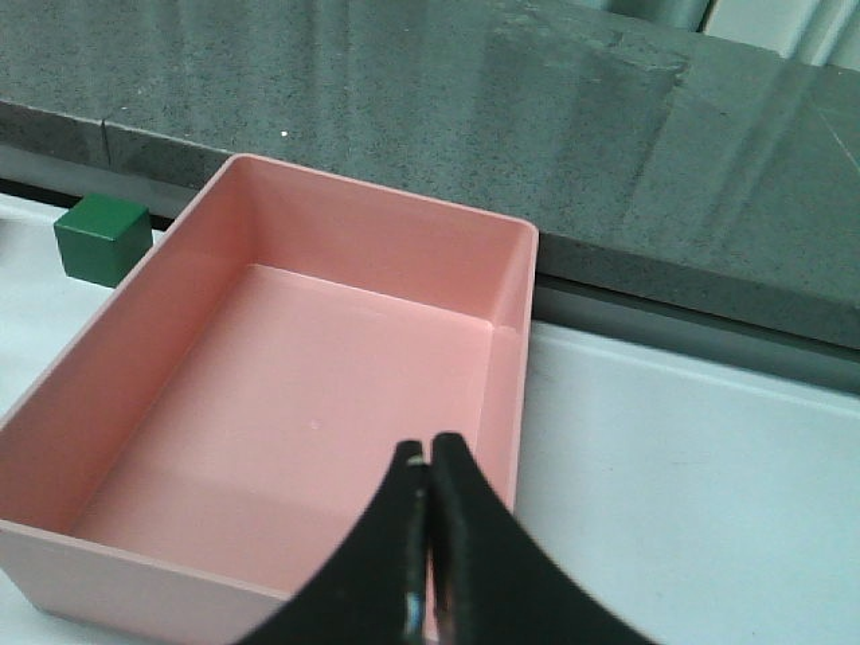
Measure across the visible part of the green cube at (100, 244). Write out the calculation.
Real size ≈ 6.7 cm
Edges: (91, 281), (112, 198)
Size in pixels = sqrt((112 - 91)^2 + (281 - 198)^2) = 86 px
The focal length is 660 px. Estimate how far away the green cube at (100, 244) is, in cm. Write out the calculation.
Depth = focal length * real size / size in pixels = 660 * 6.7 / 86 = 51.4 cm
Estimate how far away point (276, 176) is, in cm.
50.4
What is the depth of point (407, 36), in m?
0.766
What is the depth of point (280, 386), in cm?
46.8
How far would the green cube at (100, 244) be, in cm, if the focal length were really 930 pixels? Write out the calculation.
Depth = focal length * real size / size in pixels = 930 * 6.7 / 86 = 72.5 cm
